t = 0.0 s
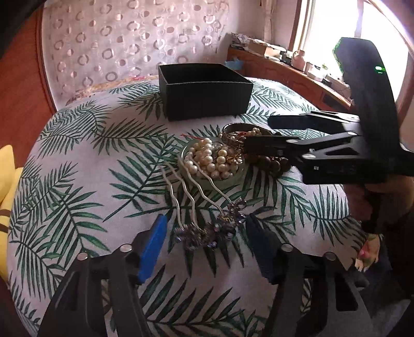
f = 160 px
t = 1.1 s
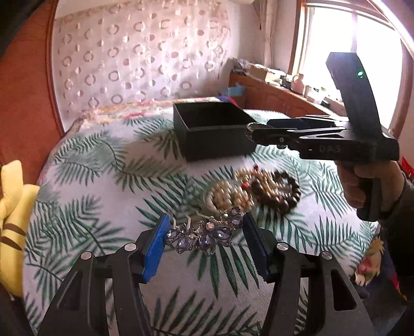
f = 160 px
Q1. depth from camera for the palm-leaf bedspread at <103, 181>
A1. Around 19.8 cm.

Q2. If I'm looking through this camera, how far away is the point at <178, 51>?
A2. Around 151.5 cm.

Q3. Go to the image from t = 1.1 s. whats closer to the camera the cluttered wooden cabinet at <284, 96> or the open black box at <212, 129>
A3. The open black box.

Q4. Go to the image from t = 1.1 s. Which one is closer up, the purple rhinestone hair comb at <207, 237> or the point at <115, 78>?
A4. The purple rhinestone hair comb at <207, 237>.

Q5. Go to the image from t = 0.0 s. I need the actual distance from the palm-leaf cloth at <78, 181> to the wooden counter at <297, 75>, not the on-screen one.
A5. Around 159.2 cm.

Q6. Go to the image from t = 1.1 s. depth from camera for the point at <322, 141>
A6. Around 10.5 cm.

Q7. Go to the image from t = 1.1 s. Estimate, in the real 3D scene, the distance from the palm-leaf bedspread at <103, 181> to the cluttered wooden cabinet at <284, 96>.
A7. Around 164.6 cm.

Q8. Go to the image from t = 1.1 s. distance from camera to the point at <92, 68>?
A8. Around 119.9 cm.

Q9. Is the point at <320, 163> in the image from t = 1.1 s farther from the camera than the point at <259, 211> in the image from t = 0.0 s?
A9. Yes.

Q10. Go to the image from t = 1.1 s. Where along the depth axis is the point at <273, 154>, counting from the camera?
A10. Around 28.7 cm.

